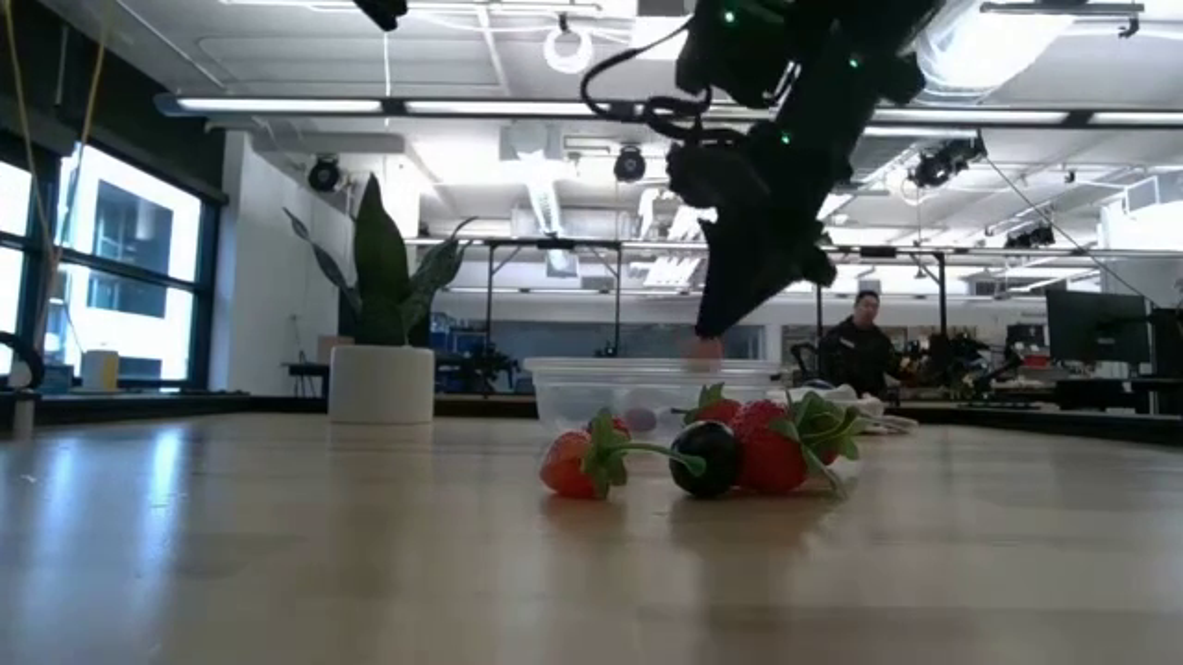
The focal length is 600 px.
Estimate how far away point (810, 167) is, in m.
0.386
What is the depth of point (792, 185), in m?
0.387
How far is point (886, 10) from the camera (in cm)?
38.4
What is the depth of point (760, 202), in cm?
34.3
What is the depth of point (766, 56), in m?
0.386
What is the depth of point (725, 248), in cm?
41.3
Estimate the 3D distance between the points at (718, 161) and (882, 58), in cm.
14.1
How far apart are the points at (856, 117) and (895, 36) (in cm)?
6.4
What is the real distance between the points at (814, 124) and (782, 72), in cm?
4.3
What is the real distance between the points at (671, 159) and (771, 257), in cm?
9.0
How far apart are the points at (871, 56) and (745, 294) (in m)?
0.167
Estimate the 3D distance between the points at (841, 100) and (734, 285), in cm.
13.3
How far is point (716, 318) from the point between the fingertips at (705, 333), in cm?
1.7
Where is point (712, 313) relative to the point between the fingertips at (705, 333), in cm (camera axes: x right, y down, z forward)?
0.3, -1.4, -1.0
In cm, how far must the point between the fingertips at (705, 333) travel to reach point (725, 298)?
3.2
